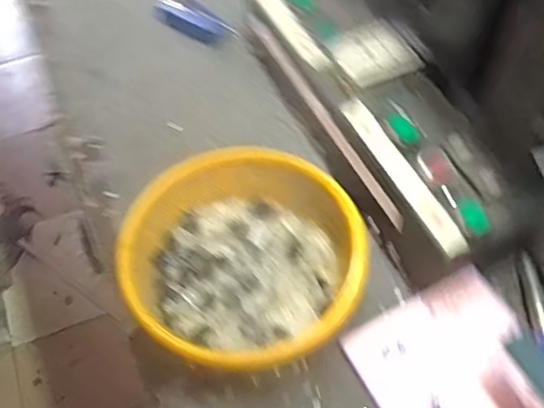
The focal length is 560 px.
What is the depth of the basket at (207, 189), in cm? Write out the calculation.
Endpoints: (114, 259), (371, 259)
True size ≈ 25.8 cm
Apparent size = 371 - 114 = 257 px
Depth = focal length × true size / apparent size = 560 × 25.8 / 257 = 56.2 cm
